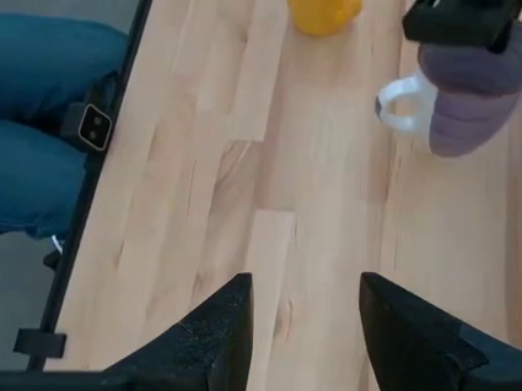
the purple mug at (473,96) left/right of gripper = Right
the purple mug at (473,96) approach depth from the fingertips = 7.9 in
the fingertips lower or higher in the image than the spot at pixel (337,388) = Higher
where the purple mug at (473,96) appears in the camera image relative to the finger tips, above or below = Above
